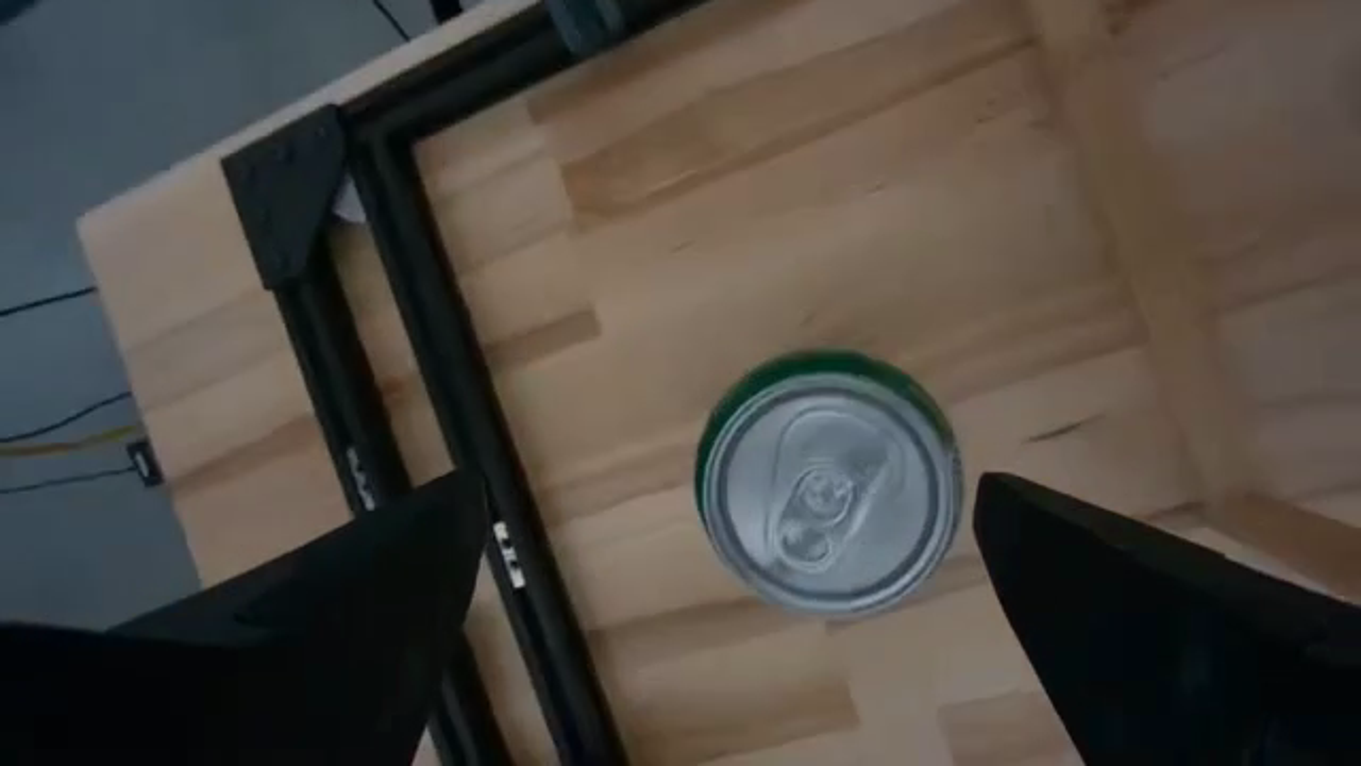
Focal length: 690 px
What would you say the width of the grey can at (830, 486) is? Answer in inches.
About 2.3 inches
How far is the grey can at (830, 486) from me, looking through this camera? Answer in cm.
About 15.3 centimetres
